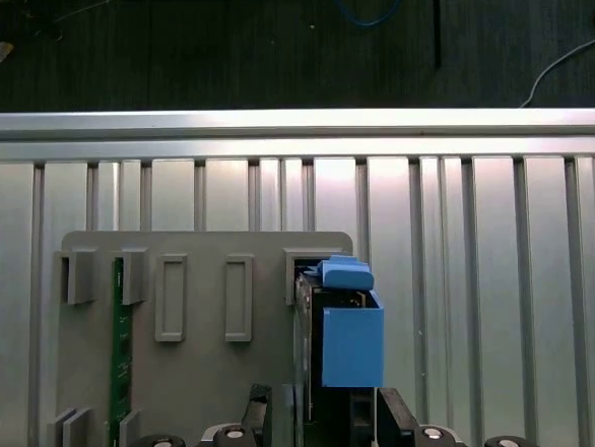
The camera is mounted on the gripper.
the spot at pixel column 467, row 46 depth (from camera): 1160 millimeters
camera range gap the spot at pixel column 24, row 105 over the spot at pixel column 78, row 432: 857 millimeters
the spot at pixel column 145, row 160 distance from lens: 296 millimeters
